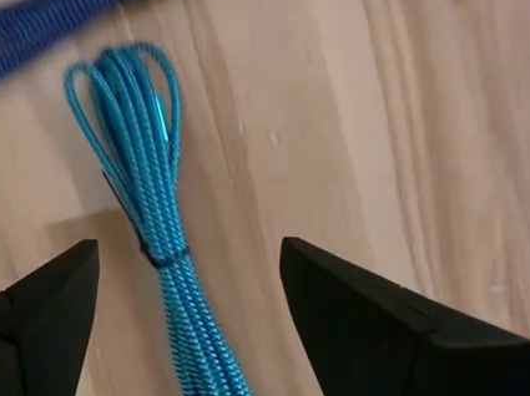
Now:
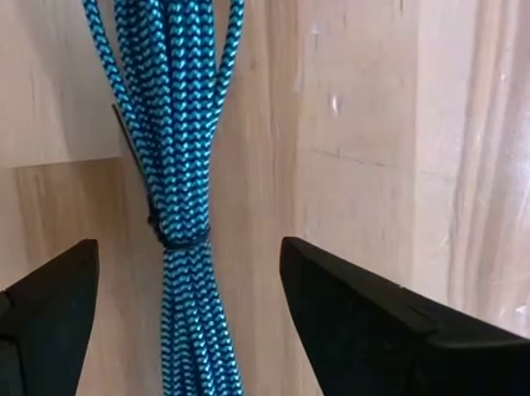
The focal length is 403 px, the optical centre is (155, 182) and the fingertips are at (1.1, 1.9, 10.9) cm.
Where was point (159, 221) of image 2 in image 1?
[148, 249]
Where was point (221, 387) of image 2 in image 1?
[222, 382]
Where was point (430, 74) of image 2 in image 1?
[348, 103]
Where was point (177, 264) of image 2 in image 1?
[166, 279]
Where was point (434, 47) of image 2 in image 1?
[346, 84]
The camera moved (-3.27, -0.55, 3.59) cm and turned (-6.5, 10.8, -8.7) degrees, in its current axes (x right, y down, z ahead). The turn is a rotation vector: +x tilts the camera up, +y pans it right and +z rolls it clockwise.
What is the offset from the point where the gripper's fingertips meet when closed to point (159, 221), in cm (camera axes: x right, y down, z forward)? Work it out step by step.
Same point in image 1: (148, 249)
Lens distortion: small
Corrected for the turn = (148, 249) rotated by (6.5, -10.8, 8.7) degrees = (65, 196)
Disparity in x = 65 - 159 = -94 px
Pixels from centre = 65 - 155 = -90 px
Depth = (focal length * move right - pixels from centre * move ahead) / disparity = (403 * (-3.27) - (-90) * 3.59) / (-94) = (-1317.81 - (-323.1)) / (-94) = -994.71 / (-94) = 10.6 cm
Right of the camera = (x - centre x) * depth / focal length = (159 - 155) * 10.6 / 403 = 0.1 cm
Down from the camera = (y - centre y) * depth / focal length = (221 - 182) * 10.6 / 403 = 1.0 cm
From the fingertips = (right, down, depth) - fingertips = (0.1, 1.0, 10.6) - (1.1, 1.9, 10.9) = (-1.0, -0.9, -0.3) cm
Between the fingers? yes
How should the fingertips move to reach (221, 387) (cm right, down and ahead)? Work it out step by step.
Same point in image 1: (222, 382)
Lens distortion: small
Corrected for the turn = (222, 382) rotated by (6.5, -10.8, 8.7) degrees = (118, 329)
Disparity in x = 118 - 221 = -103 px
Pixels from centre = 118 - 155 = -37 px
Depth = (focal length * move right - pixels from centre * move ahead) / disparity = (403 * (-3.27) - (-37) * 3.59) / (-103) = (-1317.81 - (-132.83)) / (-103) = -1184.98 / (-103) = 11.5 cm
Right of the camera = (x - centre x) * depth / focal length = (221 - 155) * 11.5 / 403 = 1.9 cm
Down from the camera = (y - centre y) * depth / focal length = (387 - 182) * 11.5 / 403 = 5.8 cm
From the fingertips = (right, down, depth) - fingertips = (1.9, 5.8, 11.5) - (1.1, 1.9, 10.9) = (0.8, 3.9, 0.6) cm
Between the fingers? no
